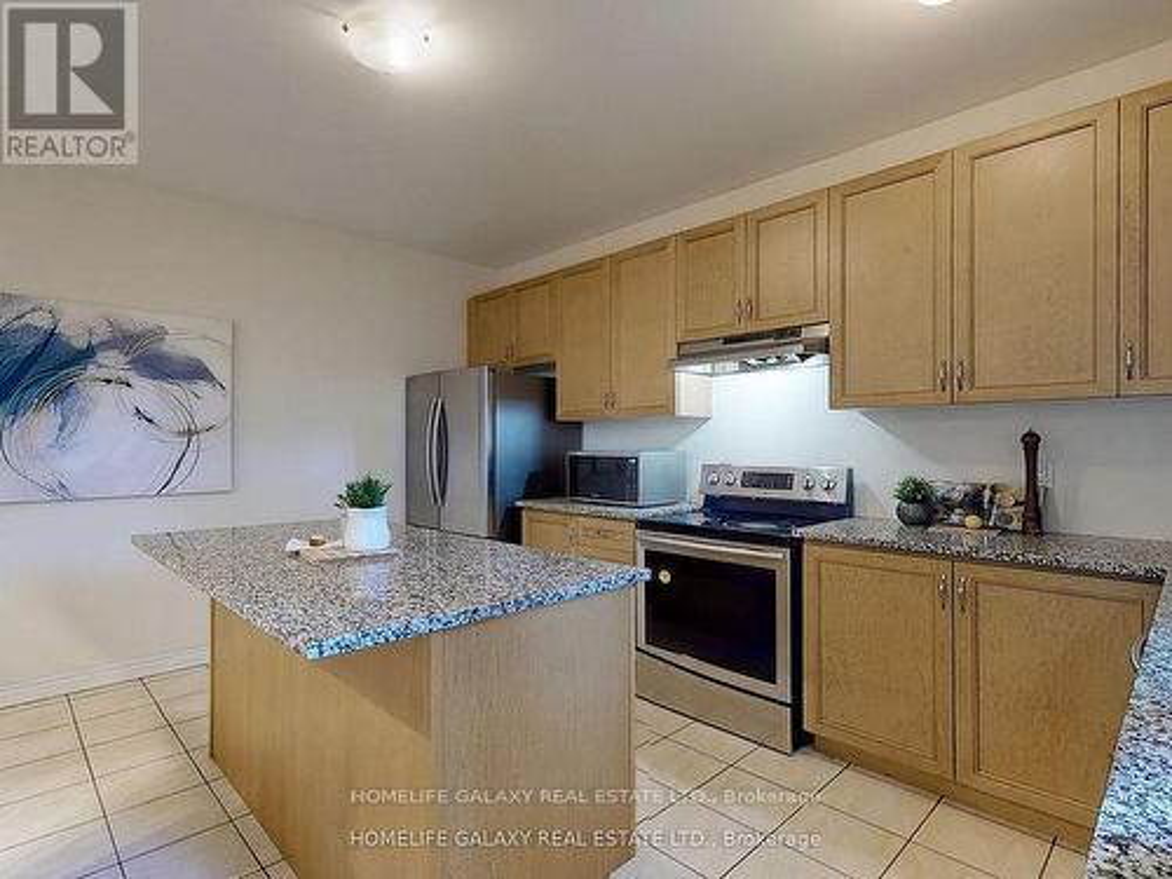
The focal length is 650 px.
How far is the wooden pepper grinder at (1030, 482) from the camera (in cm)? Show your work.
Opposite edges: (1030, 429), (1031, 535)
True size ~ 38.0 cm
Apparent size = sqrt((1031 - 1030)**2 + (535 - 429)**2) = 106 px
Distance = focal length * true size / apparent size = 650 * 38.0 / 106 = 233.0 cm
